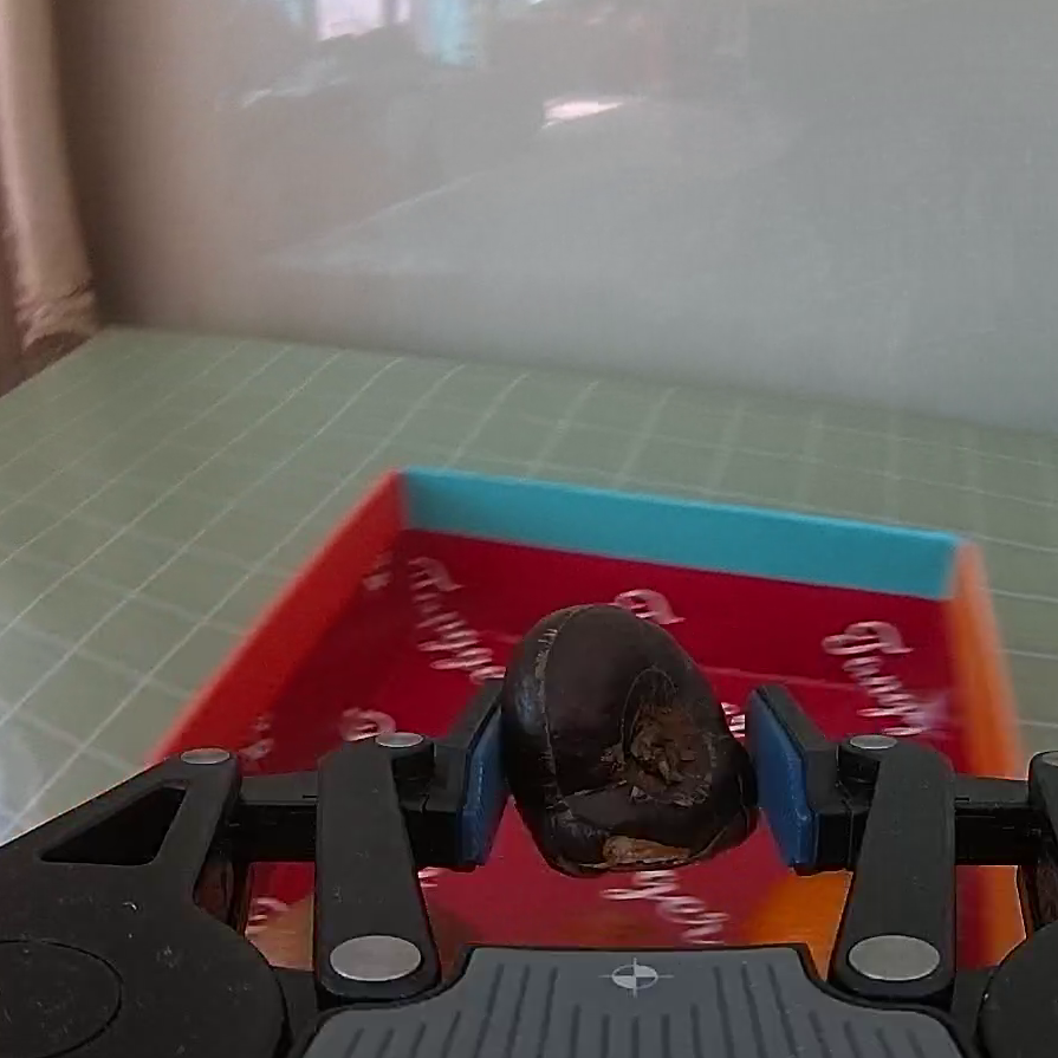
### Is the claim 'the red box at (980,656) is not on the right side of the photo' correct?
no

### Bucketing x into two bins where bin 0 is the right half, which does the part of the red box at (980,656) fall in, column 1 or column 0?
column 0

